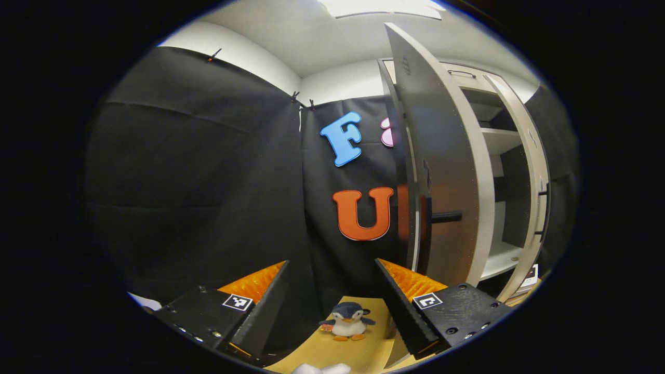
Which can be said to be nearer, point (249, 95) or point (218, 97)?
point (218, 97)

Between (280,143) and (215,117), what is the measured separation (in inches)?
15.33

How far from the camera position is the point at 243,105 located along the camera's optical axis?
0.58m

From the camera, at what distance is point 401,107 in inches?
12.74

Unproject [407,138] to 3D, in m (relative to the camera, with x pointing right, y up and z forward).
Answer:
(0.162, 0.122, 0.315)

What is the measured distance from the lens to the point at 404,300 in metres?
0.07

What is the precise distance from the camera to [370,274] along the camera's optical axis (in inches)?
32.36

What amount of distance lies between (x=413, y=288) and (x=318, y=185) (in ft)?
2.93

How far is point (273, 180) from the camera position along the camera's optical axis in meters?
0.76

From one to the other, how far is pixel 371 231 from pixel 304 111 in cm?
99.0

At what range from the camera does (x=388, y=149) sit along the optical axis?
87.7cm

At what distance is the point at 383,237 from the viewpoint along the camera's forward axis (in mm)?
831

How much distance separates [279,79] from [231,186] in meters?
1.41

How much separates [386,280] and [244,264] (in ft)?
2.17

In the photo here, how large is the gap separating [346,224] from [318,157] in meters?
0.48

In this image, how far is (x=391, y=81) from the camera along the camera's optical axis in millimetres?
333

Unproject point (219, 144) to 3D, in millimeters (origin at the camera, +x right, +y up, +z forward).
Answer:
(-428, 193, 507)

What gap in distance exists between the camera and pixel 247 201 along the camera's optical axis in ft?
2.02

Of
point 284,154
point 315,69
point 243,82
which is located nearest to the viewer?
point 243,82

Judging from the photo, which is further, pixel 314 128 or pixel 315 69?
pixel 315 69

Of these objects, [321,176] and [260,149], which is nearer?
[260,149]

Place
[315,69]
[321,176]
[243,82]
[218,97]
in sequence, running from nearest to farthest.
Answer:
[218,97]
[243,82]
[321,176]
[315,69]

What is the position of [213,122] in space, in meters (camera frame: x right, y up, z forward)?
(-0.452, 0.289, 0.469)
